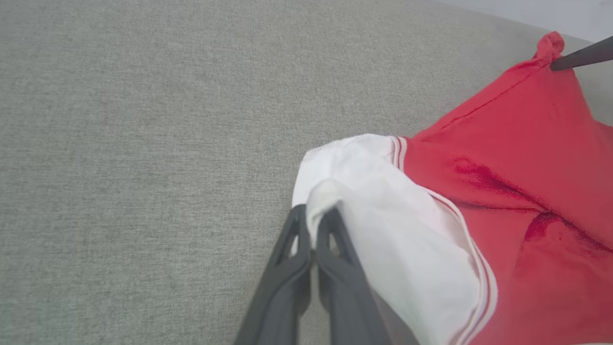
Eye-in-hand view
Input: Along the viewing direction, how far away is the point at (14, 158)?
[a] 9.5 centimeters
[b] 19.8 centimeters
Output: [b] 19.8 centimeters
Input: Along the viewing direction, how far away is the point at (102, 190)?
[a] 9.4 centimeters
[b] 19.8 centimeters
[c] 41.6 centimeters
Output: [b] 19.8 centimeters
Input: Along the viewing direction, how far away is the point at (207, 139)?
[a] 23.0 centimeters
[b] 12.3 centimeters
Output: [a] 23.0 centimeters
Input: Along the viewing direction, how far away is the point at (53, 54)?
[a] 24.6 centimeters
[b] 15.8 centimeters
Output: [a] 24.6 centimeters
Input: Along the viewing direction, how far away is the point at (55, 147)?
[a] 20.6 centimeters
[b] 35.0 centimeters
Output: [a] 20.6 centimeters
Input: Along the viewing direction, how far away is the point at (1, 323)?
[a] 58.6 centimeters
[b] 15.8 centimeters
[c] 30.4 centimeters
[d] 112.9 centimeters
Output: [b] 15.8 centimeters
